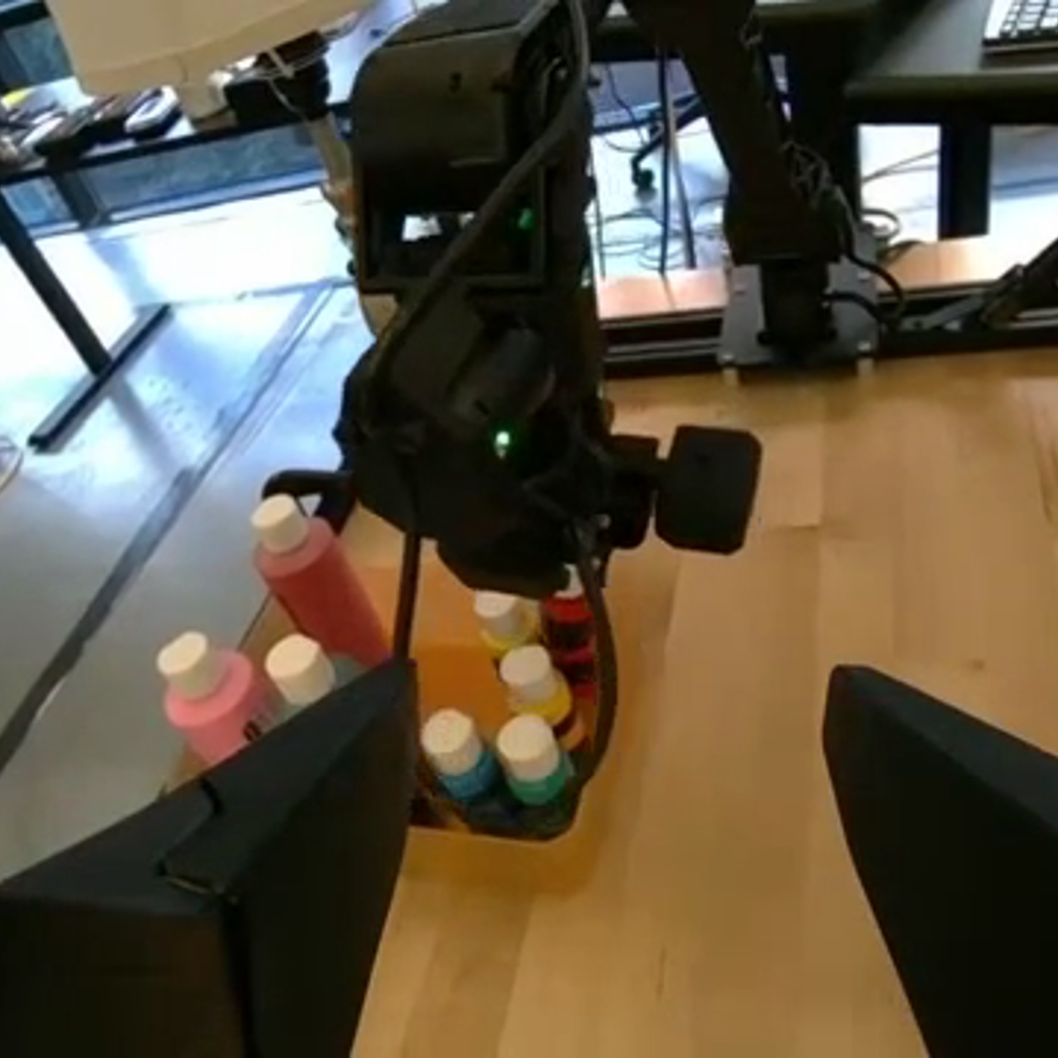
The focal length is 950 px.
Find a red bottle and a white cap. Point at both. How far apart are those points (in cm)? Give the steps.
Red bottle: at (304, 568), depth ≈ 55.4 cm
White cap: at (277, 518), depth ≈ 54.7 cm
Difference across the image ≈ 3.2 cm
Depth difference = 55.4 - 54.7 = 0.7 cm
Distance = sqrt(difference across the image^2 + depth difference^2) = sqrt(3.2^2 + 0.7^2) = 3.3 cm
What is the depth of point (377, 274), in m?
0.34
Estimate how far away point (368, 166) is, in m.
0.33
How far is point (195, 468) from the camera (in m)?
2.57
